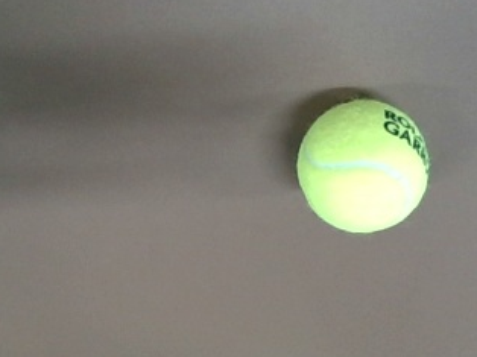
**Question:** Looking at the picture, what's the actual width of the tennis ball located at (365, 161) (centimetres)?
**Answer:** I'd put it at 6.8 cm.

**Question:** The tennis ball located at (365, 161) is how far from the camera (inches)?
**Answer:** Its depth is about 10.9 in.

